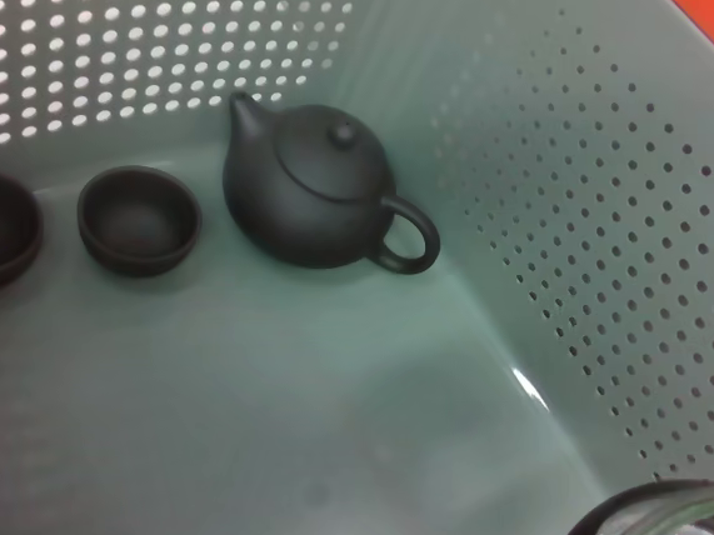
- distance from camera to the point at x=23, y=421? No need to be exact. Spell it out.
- Twenty-eight centimetres
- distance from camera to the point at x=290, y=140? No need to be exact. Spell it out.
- Thirty-three centimetres
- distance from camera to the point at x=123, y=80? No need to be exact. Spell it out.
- Thirty-one centimetres
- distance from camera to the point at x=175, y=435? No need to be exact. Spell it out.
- Twenty-nine centimetres
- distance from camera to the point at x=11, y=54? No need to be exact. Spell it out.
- Twenty-seven centimetres
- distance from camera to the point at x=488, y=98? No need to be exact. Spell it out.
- Thirty-three centimetres
